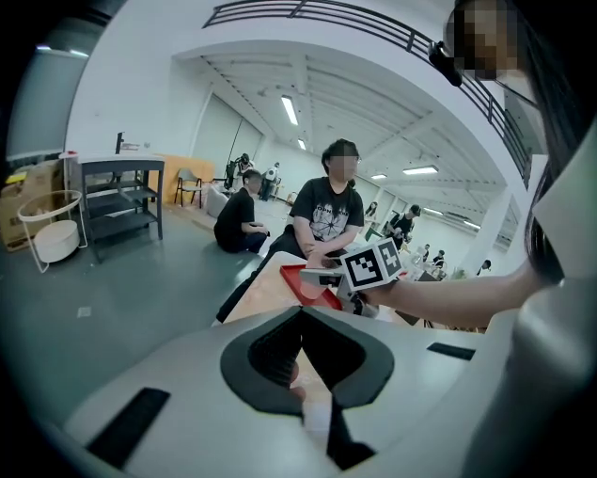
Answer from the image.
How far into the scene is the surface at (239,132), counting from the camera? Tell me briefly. The surface at (239,132) sits 3453 mm from the camera.
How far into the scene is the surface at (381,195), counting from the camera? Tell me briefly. The surface at (381,195) sits 4585 mm from the camera.
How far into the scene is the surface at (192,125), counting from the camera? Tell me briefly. The surface at (192,125) sits 1931 mm from the camera.
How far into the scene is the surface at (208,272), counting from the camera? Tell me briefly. The surface at (208,272) sits 1068 mm from the camera.
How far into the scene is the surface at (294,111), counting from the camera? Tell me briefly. The surface at (294,111) sits 2299 mm from the camera.
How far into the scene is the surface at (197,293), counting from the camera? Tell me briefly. The surface at (197,293) sits 866 mm from the camera.
